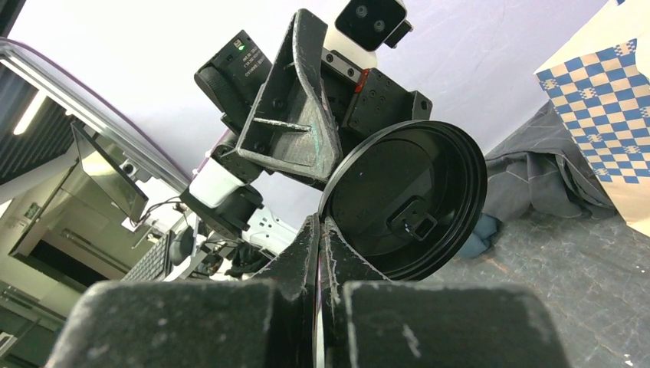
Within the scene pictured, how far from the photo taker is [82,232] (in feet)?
15.341

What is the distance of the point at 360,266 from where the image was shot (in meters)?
0.087

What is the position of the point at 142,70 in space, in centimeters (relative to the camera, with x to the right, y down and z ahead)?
(-40.3, -25.4, 73.2)

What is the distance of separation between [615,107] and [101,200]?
17.641 ft

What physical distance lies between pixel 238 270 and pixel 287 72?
0.953 meters

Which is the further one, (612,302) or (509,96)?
(509,96)

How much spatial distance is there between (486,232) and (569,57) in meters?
0.341

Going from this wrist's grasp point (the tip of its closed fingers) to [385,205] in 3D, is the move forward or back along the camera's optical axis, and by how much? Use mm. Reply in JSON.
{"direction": "forward", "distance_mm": 22}

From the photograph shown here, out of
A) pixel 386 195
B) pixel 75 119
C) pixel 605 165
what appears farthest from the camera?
pixel 75 119

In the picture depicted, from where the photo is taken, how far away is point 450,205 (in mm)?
180

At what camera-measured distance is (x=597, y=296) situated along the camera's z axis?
16.06 inches

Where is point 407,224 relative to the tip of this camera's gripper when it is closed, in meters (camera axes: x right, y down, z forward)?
(0.047, 0.005, 0.031)

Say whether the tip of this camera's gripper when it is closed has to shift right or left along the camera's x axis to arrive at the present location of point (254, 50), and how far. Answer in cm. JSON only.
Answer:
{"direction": "left", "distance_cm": 5.6}

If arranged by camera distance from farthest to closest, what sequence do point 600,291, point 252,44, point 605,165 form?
point 600,291 > point 605,165 > point 252,44

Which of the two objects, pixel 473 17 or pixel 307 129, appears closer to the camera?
pixel 307 129

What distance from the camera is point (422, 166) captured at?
0.542ft

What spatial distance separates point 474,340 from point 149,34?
0.838m

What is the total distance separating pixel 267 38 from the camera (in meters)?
0.703

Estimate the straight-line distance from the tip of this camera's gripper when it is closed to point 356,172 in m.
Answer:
0.029

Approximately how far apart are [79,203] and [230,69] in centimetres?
542.0

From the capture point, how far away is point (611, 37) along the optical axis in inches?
10.97

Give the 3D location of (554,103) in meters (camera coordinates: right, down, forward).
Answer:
(0.237, -0.084, 0.337)

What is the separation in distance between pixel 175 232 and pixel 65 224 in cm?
501.8

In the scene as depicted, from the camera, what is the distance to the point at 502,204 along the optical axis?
0.501m

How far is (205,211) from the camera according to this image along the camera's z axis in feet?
1.737

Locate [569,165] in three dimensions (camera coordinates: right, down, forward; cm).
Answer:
(32.5, -2.6, 43.4)

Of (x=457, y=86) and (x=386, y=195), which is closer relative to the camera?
(x=386, y=195)
